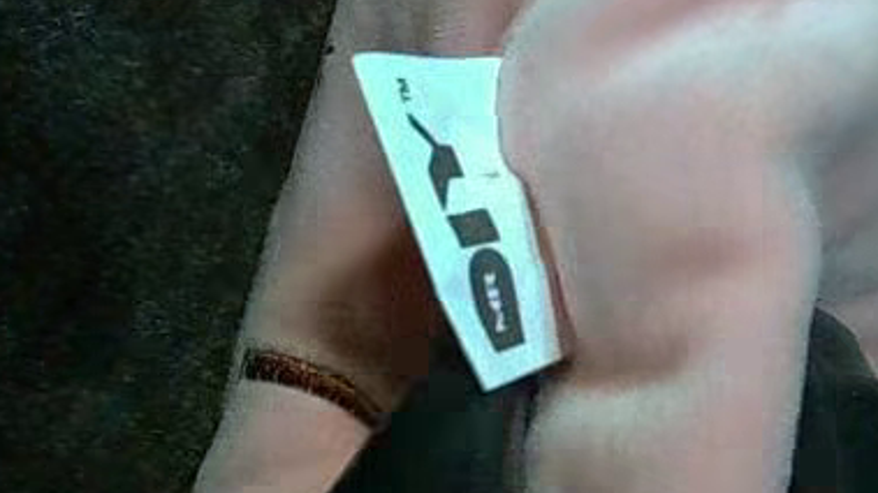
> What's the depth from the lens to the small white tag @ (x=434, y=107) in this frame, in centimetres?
8.5 centimetres.
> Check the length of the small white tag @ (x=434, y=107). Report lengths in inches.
1.2 inches.
